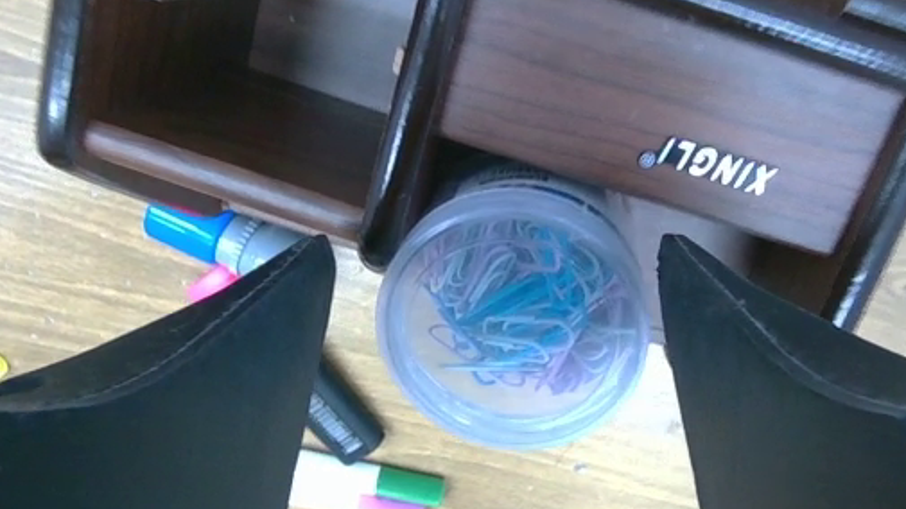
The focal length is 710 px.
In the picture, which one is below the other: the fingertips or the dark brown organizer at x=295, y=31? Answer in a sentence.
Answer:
The fingertips appear below the dark brown organizer at x=295, y=31 in the picture.
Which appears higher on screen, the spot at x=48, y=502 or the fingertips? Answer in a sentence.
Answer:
The fingertips are higher in the camera image.
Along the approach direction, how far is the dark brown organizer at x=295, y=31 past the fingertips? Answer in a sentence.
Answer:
The forward distance from the fingertips along the gripper's pointing direction to the dark brown organizer at x=295, y=31 is 102 millimeters.
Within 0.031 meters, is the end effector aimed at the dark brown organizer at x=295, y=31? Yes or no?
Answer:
No.
